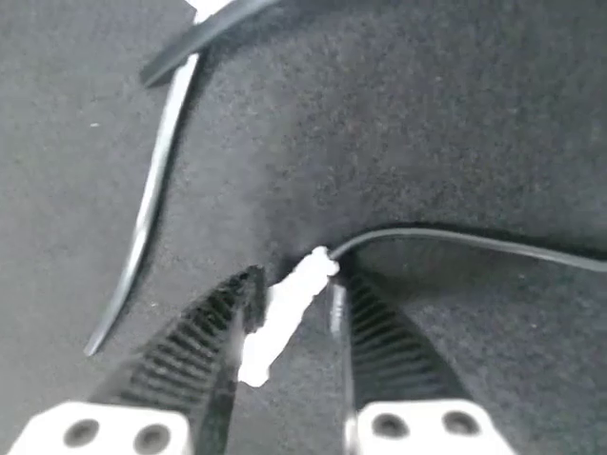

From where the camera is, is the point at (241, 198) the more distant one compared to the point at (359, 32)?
Yes.
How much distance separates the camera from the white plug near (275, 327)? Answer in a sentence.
The distance from the camera to the white plug near (275, 327) is 5.0 inches.
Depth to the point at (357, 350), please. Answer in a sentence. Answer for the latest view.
The point at (357, 350) lies at roughly 3.7 inches from the camera.
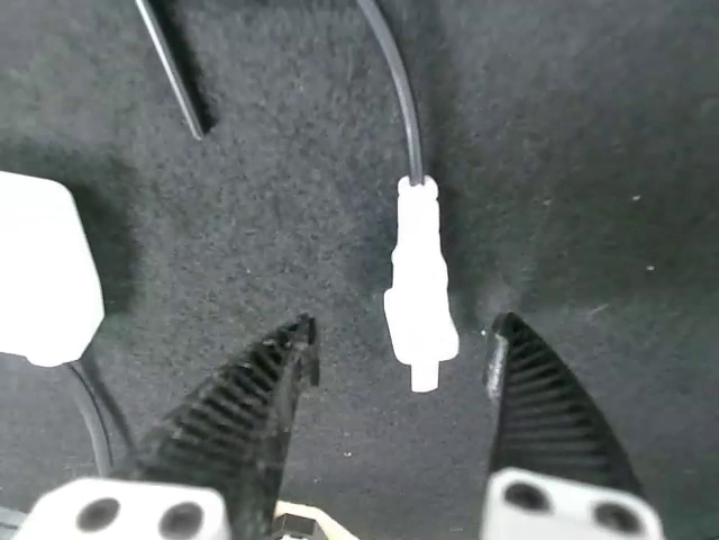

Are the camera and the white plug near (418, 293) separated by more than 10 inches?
No.
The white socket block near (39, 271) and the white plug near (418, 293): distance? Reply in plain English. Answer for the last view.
Straight-line distance, the white socket block near (39, 271) to the white plug near (418, 293): 3.5 inches.
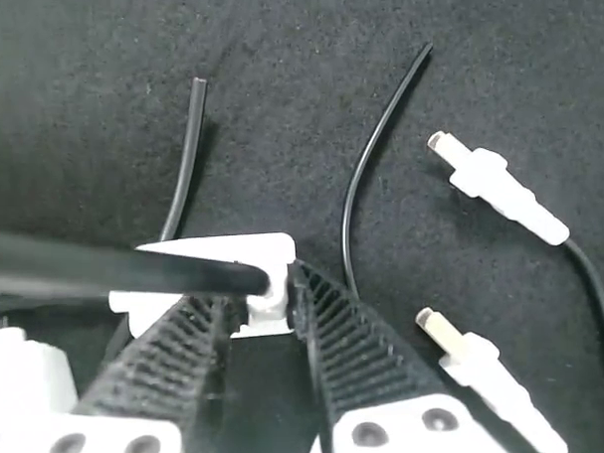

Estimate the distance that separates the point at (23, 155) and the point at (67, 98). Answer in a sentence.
The straight-line distance between the point at (23, 155) and the point at (67, 98) is 1.0 inches.
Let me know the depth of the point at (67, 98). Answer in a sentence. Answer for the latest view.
Measured from the camera, the point at (67, 98) is 6.3 inches away.
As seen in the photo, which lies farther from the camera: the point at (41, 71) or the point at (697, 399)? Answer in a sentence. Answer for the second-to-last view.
Ranking the point at (41, 71) and the point at (697, 399) by depth, the farther comes out as the point at (697, 399).
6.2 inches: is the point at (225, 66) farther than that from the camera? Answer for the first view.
No.
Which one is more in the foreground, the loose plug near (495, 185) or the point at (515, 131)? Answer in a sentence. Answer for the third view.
Of the two, the loose plug near (495, 185) and the point at (515, 131), the one nearest the camera is the loose plug near (495, 185).
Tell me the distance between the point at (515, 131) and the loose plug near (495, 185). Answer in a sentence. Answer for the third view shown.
As the crow flies, the point at (515, 131) to the loose plug near (495, 185) is 1.3 inches.
